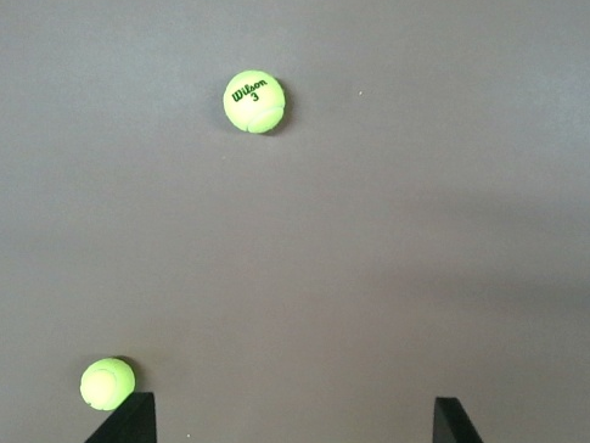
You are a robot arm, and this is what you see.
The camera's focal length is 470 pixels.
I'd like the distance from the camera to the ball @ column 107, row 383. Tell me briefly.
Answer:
Approximately 61.6 centimeters.
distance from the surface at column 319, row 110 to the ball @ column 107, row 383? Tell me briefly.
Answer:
Straight line: 44.2 centimeters.
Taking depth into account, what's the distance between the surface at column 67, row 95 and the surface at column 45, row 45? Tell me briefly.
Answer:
~6.1 centimeters
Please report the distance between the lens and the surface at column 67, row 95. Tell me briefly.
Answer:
I'd estimate 60.5 centimeters.
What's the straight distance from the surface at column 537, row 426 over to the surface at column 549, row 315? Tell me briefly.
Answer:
Roughly 16.5 centimeters.
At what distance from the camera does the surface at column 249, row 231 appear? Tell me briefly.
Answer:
61.1 centimeters, roughly.
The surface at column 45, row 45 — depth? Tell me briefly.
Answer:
Its depth is about 59.6 centimeters.
